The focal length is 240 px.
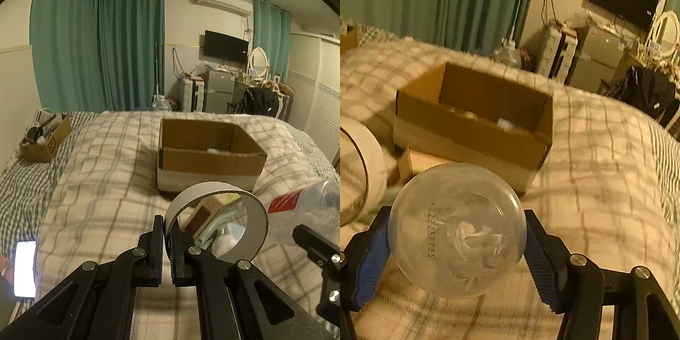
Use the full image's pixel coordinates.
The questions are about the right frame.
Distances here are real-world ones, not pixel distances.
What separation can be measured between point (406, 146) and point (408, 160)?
11.8 centimetres

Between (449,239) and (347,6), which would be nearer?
(449,239)

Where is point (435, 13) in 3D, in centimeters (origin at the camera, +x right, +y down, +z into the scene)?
(-69.9, -163.3, 199.7)

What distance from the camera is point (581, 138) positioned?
47.5 centimetres

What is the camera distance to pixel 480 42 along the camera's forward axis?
2271 millimetres

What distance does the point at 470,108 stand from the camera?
46.8cm

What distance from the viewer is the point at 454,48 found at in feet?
7.588

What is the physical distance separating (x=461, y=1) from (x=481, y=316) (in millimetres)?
2601

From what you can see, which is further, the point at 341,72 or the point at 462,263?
the point at 341,72

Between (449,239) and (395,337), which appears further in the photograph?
(395,337)

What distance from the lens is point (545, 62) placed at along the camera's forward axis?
195.3 centimetres

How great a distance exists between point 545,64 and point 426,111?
1.938 m

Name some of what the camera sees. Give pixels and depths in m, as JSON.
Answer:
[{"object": "bed", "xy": [592, 161], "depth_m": 0.421}, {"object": "plastic bottle", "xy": [457, 230], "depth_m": 0.092}, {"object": "open cardboard box", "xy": [477, 122], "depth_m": 0.284}]

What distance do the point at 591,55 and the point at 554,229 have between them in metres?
2.078

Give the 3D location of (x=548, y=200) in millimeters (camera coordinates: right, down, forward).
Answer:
(52, 40, 309)

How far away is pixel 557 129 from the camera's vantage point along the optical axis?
0.505 metres

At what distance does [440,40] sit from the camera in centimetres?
220.2

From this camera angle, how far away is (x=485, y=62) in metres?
0.649
